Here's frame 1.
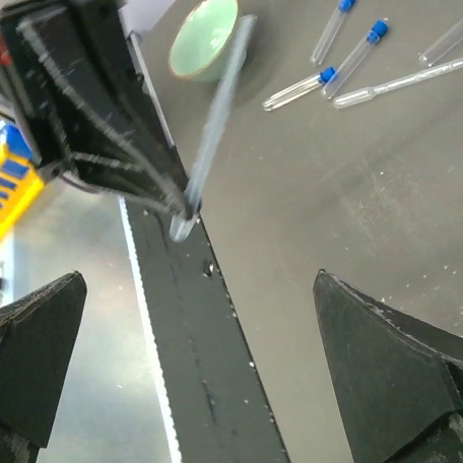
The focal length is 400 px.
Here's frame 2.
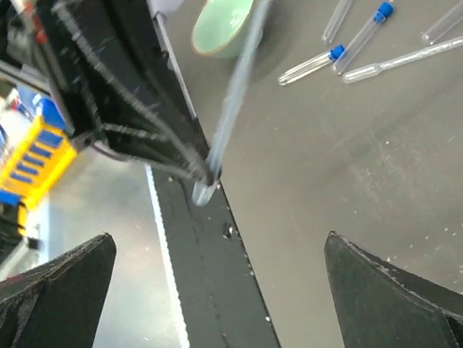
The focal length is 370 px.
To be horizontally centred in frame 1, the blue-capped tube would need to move left.
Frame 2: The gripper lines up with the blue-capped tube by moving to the right.
